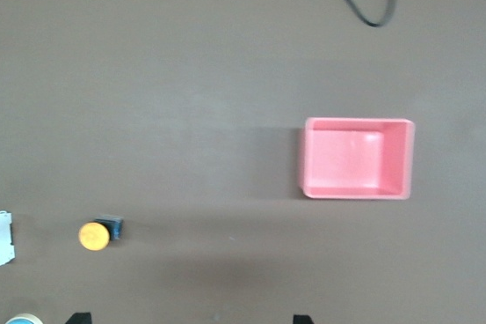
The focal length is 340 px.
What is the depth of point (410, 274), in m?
0.558
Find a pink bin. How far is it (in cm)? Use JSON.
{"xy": [353, 158], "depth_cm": 53.4}
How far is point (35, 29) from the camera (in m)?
0.507
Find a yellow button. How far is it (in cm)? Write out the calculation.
Location: (94, 233)
Edges: (79, 236), (109, 236)
Size in the image = 109 - 79 = 30 px
Real size ≈ 4.2 cm
Distance from the camera = focal length · real size / size in the image = 340 · 4.2 / 30 = 47.6 cm
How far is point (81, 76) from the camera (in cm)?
51.6
